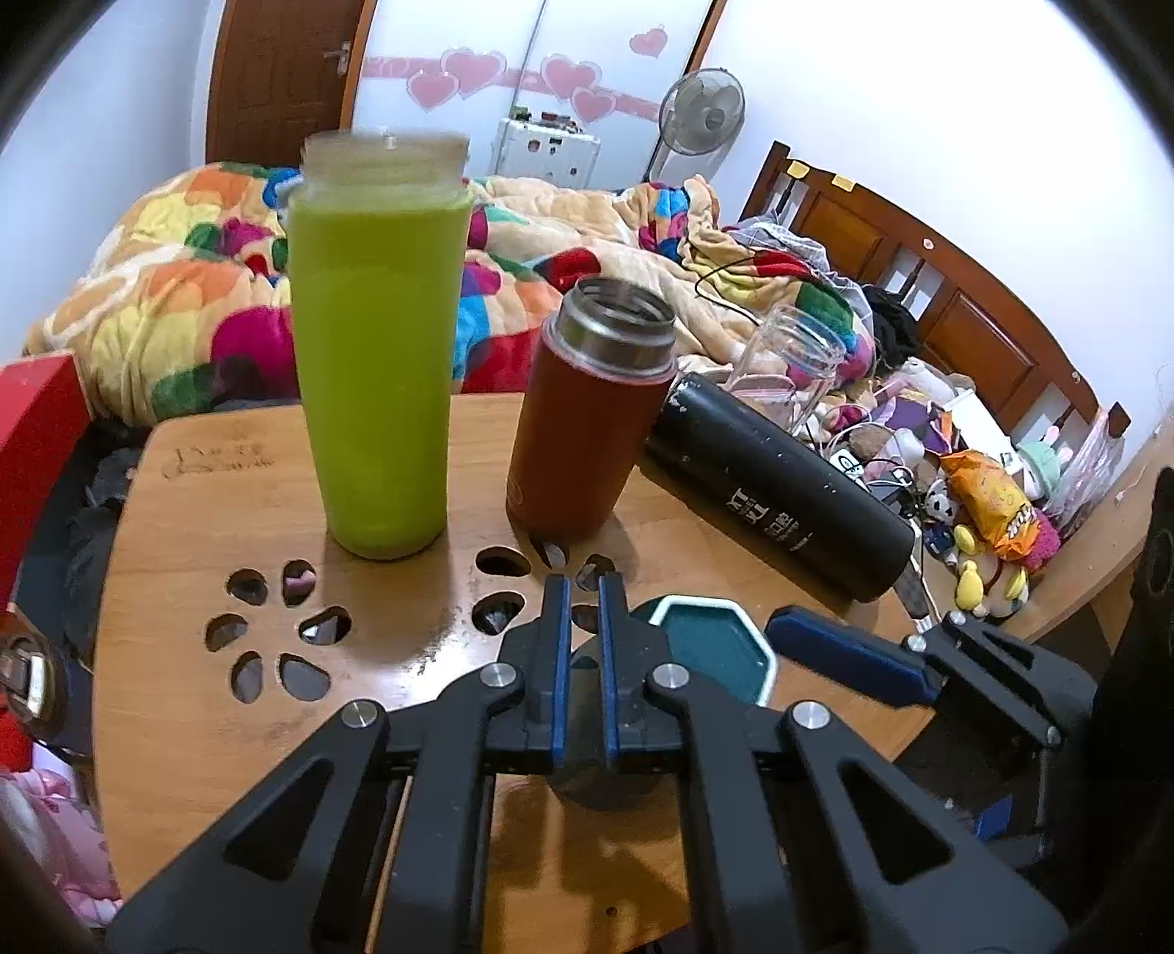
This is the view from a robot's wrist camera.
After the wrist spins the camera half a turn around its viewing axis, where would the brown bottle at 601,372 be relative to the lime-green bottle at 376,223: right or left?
Left

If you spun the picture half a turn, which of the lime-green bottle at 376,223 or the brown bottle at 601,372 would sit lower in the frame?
The lime-green bottle

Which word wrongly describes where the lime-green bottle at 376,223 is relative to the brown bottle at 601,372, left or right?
Right

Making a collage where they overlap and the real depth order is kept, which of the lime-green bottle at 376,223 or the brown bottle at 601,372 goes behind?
The brown bottle

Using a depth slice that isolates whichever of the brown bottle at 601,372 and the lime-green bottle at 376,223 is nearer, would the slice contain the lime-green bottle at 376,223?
Yes

